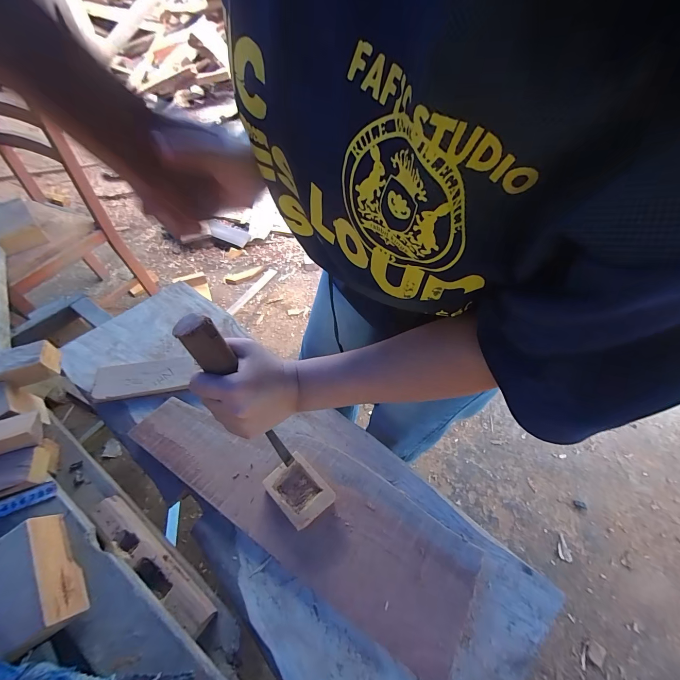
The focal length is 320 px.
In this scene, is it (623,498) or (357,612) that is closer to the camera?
(357,612)

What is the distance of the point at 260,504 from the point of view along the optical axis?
45.1 cm

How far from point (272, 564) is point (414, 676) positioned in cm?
19.9

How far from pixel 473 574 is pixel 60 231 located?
1695 mm

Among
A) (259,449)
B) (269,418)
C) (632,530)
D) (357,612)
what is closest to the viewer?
(269,418)

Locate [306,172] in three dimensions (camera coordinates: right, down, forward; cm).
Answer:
(-2.3, -11.5, 22.2)

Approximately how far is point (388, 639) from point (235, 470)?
0.916 feet

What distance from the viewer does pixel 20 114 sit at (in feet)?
4.378

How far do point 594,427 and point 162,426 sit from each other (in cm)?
55.3

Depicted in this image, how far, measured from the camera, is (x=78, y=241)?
125.0 centimetres

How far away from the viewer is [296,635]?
1.251 ft

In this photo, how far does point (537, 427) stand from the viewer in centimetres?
25.1

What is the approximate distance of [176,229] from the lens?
27.2 centimetres

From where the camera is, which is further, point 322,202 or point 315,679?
point 315,679

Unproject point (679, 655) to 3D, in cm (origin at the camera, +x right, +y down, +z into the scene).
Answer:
(92.9, 86.2, 88.3)

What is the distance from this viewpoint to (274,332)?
4.958 ft

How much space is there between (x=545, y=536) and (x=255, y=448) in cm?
105.7

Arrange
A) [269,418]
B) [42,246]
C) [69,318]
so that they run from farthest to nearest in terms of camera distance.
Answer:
[42,246]
[69,318]
[269,418]

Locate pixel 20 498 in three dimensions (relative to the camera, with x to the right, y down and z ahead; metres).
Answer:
(-0.412, 0.205, 0.416)

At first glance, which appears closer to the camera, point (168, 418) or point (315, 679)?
point (315, 679)

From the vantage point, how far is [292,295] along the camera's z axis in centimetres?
167.0

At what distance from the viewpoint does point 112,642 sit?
338 mm

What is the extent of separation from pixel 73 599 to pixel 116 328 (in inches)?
18.72
